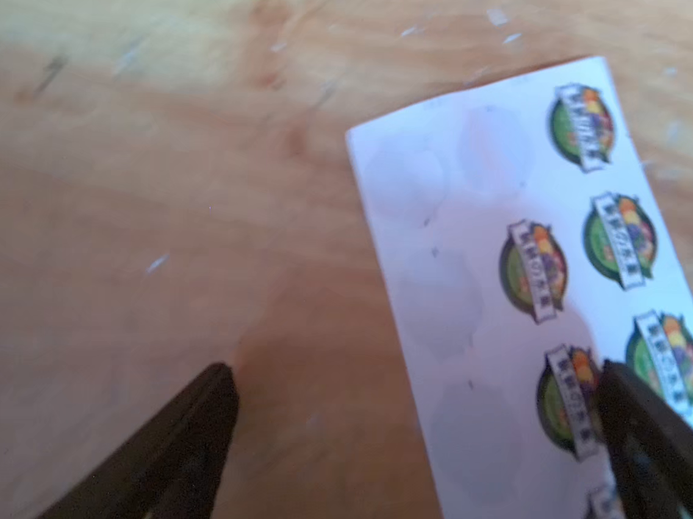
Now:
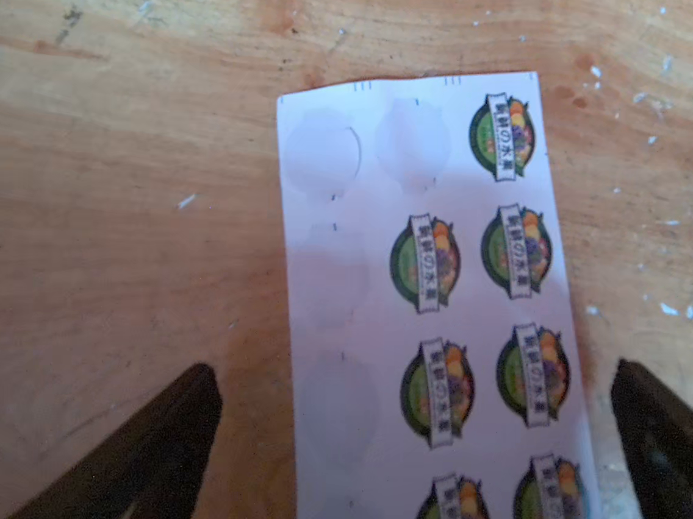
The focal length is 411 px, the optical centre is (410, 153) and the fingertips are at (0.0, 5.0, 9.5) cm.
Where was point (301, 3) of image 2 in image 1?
[285, 57]
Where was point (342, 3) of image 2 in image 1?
[328, 58]
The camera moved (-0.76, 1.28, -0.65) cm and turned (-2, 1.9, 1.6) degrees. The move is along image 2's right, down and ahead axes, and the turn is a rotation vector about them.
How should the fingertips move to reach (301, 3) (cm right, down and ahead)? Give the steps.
Same point in image 1: (285, 57)
Lens distortion: small, but non-square pixels can throw off triangulation
Depth by eye ≈ 11.9 cm
Right of the camera ≈ -3.2 cm
Down from the camera ≈ -4.1 cm
Offset = (right, down, depth) - fingertips = (-3.2, -4.1, 11.9) - (0.0, 5.0, 9.5) = (-3.2, -9.1, 2.4) cm
Would closing now pinch that exact spot? no
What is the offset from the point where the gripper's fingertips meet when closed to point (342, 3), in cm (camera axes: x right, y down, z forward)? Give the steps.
Same point in image 1: (328, 58)
Lens distortion: small, but non-square pixels can throw off triangulation
Depth by eye ≈ 12.0 cm
Right of the camera ≈ -2.0 cm
Down from the camera ≈ -4.1 cm
Offset = (right, down, depth) - fingertips = (-2.0, -4.1, 12.0) - (0.0, 5.0, 9.5) = (-2.0, -9.1, 2.5) cm
Would closing now pinch that exact spot? no
